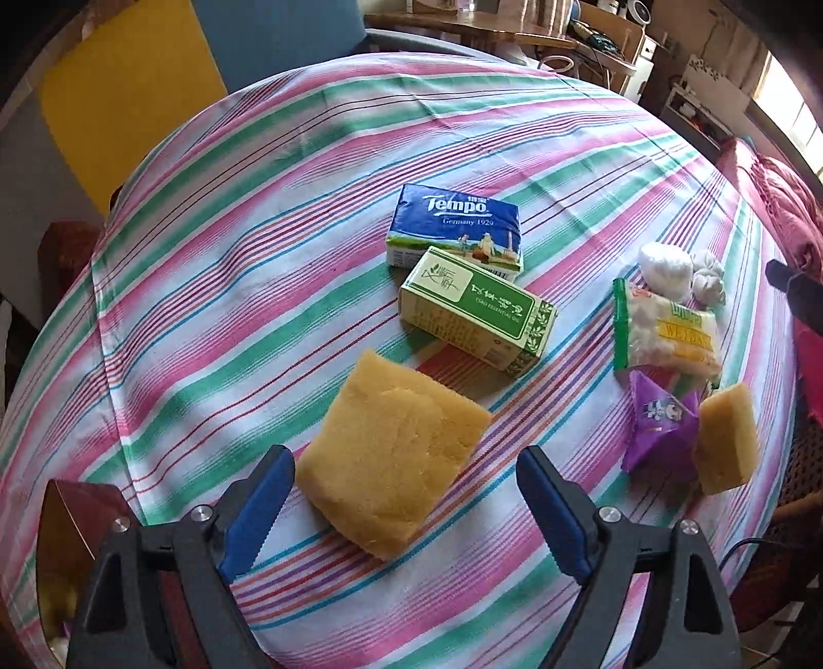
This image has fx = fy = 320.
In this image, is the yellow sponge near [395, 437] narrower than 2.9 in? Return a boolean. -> true
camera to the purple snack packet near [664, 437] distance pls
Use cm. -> 11.2 cm
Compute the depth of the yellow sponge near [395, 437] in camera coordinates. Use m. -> 0.112 m
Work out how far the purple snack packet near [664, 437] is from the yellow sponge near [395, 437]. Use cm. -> 13.0 cm
